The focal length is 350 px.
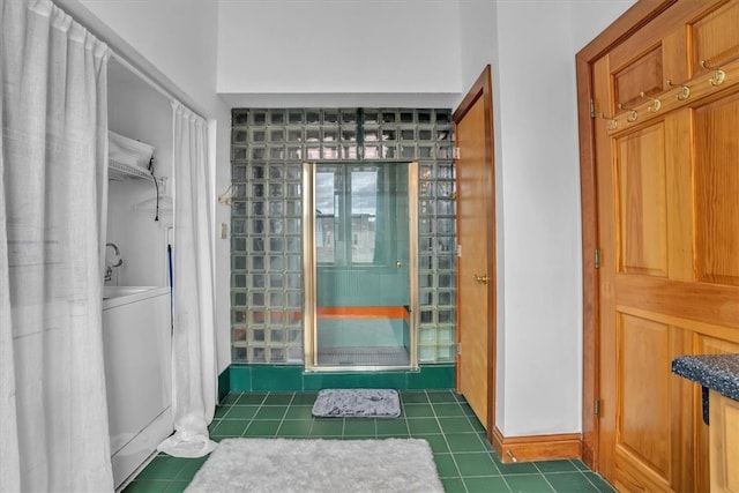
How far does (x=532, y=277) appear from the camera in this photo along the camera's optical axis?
69.7 inches

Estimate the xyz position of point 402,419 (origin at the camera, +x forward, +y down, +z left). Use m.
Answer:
(2.21, 1.10, -0.21)

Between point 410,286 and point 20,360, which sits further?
point 410,286

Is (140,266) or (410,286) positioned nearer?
(140,266)

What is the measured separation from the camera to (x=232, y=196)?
264cm

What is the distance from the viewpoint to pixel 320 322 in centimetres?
283

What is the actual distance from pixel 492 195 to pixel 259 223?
1.72 meters

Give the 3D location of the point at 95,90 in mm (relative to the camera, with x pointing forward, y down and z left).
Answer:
(1397, -626, 1102)

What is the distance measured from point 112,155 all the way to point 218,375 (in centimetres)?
155

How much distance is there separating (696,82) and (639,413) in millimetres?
1270

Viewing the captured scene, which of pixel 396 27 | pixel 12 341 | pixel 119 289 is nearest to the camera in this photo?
pixel 12 341

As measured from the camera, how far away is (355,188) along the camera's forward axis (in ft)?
9.37

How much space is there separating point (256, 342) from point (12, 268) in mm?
1725

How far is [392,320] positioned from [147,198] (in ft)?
6.49

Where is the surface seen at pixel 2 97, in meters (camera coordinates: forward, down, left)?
(1.08, -0.46, 1.14)

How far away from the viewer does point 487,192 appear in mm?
1947

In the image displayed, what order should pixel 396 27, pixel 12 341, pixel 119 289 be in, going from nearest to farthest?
pixel 12 341 < pixel 119 289 < pixel 396 27

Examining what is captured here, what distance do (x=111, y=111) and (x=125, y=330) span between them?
1.48m

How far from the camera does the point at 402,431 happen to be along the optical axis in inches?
82.0

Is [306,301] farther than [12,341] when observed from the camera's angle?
Yes

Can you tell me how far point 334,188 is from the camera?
2.82m

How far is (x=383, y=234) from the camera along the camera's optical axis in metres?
2.87

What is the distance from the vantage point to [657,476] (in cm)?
135
